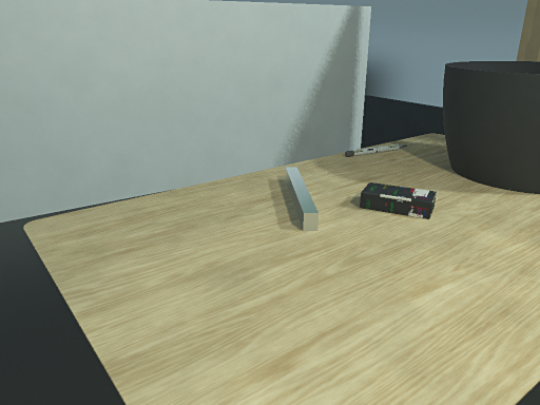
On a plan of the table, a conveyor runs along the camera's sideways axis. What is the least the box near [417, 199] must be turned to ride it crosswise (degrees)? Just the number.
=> 64
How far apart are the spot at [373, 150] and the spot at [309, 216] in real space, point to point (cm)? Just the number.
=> 28.8
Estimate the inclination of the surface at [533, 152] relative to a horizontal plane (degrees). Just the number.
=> 76
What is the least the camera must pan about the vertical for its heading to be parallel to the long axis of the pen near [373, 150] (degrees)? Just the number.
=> 63
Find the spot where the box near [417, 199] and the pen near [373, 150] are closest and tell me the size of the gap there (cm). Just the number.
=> 15.9
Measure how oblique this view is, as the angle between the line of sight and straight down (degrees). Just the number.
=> 69
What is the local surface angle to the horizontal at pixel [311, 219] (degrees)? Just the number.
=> 90
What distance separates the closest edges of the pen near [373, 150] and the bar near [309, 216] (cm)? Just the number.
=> 12.8
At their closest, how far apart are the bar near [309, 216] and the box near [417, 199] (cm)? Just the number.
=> 5.1
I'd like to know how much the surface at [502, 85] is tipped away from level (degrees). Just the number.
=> 88
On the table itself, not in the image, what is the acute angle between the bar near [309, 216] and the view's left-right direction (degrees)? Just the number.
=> 85
